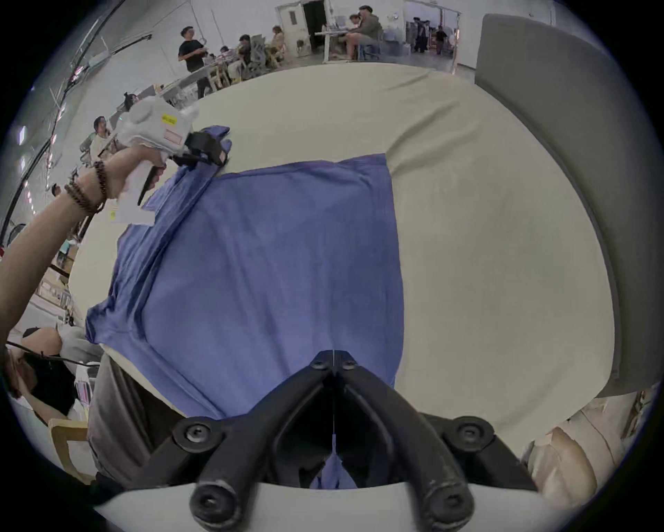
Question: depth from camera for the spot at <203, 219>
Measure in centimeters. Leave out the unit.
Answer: 26.1

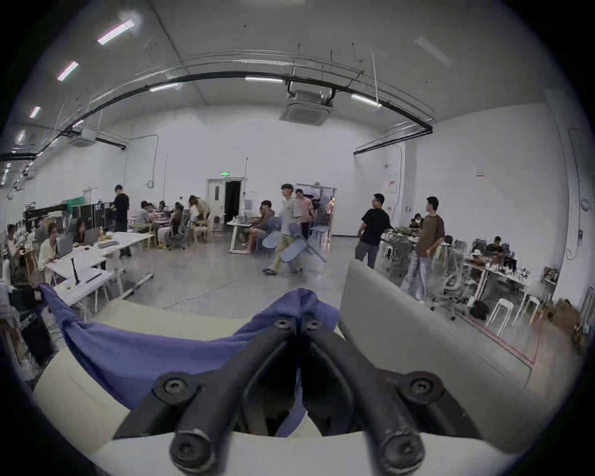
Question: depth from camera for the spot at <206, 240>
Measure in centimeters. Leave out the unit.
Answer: 520.4

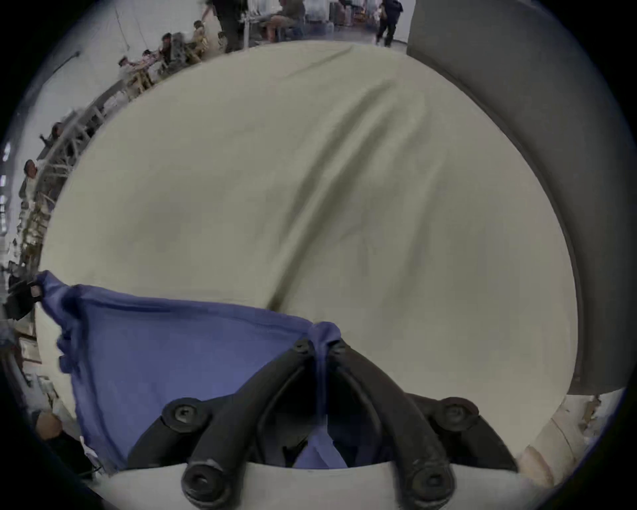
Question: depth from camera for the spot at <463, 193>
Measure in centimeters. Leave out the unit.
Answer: 18.4

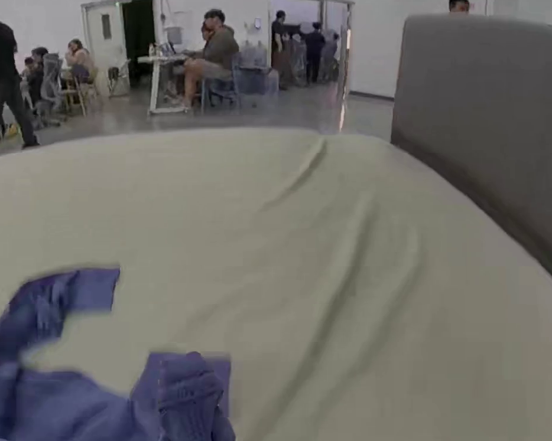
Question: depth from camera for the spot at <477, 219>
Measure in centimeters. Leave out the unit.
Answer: 72.6

